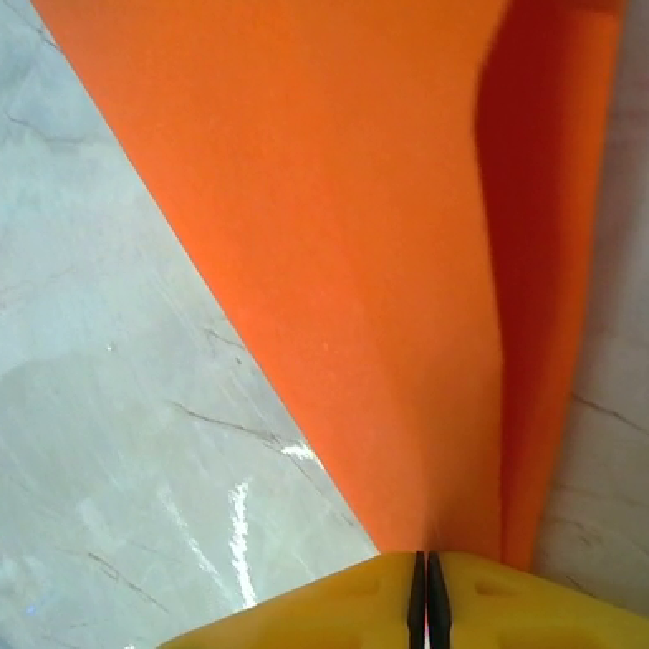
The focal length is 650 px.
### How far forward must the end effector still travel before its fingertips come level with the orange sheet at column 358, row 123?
0.3 in

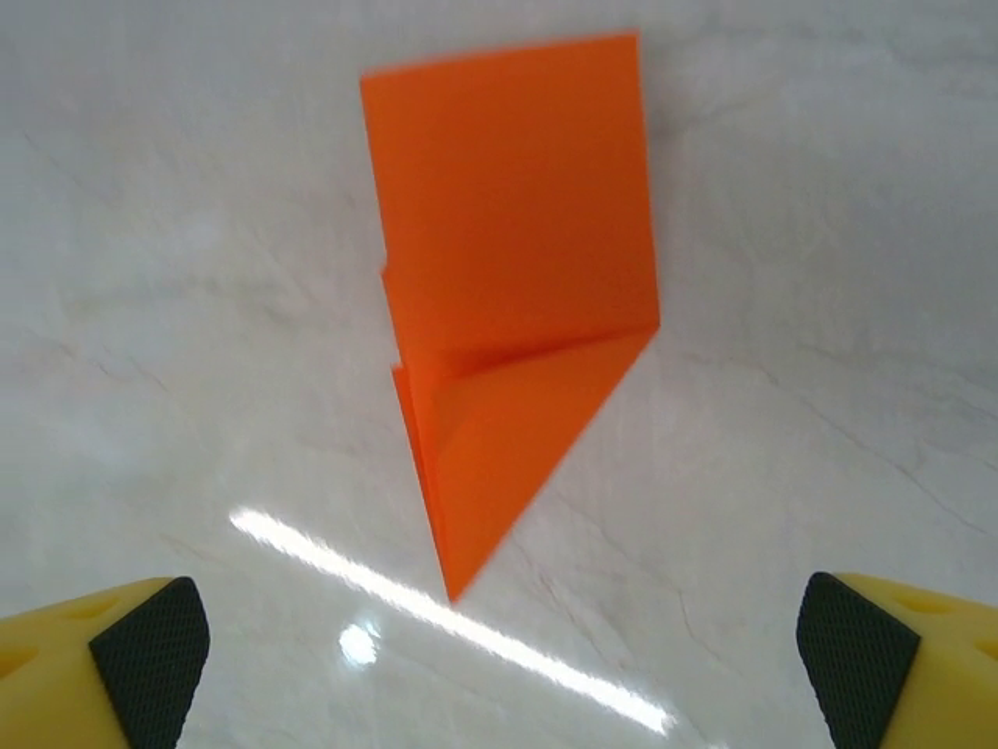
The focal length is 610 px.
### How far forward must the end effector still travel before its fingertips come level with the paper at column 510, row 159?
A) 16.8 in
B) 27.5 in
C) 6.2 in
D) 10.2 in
C

